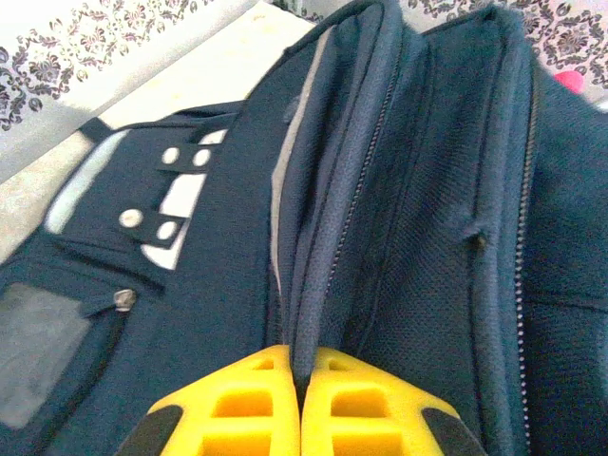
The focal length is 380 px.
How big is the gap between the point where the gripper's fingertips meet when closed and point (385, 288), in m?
0.030

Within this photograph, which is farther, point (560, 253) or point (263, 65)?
point (263, 65)

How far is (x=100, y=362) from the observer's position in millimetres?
255

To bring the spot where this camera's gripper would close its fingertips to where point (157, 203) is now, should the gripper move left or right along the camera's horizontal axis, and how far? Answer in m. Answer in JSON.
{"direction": "left", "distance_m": 0.106}

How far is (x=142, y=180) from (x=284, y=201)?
232 mm

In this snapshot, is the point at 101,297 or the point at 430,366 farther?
the point at 101,297

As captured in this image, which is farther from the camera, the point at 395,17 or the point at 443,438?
the point at 395,17

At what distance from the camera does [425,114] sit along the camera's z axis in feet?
0.349

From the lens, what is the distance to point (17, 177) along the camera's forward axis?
387 mm

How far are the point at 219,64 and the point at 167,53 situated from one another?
69 millimetres

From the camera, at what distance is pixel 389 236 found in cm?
10.3

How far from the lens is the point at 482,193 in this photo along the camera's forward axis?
0.083 metres

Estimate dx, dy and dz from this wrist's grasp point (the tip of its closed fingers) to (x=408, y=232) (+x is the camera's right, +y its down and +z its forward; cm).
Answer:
(2.8, -3.4, 0.5)

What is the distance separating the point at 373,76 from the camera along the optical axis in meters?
0.093

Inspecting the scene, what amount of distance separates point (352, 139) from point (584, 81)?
1.820 feet

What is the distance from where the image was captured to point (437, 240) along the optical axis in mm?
90

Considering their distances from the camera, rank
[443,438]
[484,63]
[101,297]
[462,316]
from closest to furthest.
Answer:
[443,438] → [462,316] → [484,63] → [101,297]

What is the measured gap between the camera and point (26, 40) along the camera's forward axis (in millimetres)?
346

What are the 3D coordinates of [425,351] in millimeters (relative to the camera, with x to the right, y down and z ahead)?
(29, 27, 85)

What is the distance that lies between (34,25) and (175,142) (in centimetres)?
19.4

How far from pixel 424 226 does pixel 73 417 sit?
0.256m

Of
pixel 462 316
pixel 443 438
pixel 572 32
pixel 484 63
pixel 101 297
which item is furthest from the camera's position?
pixel 572 32

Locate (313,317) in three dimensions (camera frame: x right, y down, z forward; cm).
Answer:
(0.3, 1.8, 7.6)

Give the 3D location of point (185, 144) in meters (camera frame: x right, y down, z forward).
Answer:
(-0.089, -0.069, 0.298)

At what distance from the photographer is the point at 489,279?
77 mm

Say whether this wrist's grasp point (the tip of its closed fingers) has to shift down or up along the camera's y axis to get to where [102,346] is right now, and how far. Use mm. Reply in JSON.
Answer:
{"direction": "down", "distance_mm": 46}
